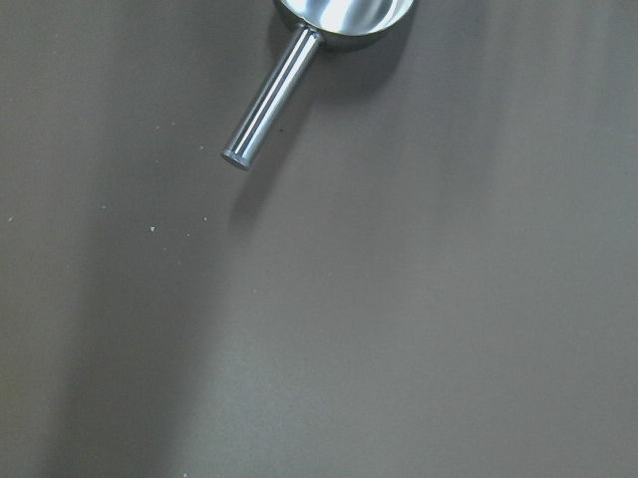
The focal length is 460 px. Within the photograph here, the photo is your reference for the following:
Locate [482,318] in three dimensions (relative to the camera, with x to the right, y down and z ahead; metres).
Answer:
(0.116, 0.057, 0.327)

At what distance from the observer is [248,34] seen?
32.2 centimetres

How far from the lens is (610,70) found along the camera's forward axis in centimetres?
33.0

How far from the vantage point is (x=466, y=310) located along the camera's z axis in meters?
0.327

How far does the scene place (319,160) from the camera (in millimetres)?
324

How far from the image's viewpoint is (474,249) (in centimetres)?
32.7

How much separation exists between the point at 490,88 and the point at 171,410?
1.048 ft

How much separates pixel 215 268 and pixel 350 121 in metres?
0.140

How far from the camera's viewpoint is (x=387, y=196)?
0.325 metres

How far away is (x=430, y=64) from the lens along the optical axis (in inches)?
12.82

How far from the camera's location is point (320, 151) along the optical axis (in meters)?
0.324

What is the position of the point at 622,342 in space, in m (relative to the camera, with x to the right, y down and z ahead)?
(0.218, 0.075, 0.330)

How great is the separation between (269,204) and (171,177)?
70mm

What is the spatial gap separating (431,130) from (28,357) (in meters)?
0.322

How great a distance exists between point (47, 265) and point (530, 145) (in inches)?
13.74

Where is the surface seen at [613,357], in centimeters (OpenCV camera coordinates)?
(21.1, 8.6, 33.0)

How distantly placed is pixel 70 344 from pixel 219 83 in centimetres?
20.9

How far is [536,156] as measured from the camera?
32.8 cm
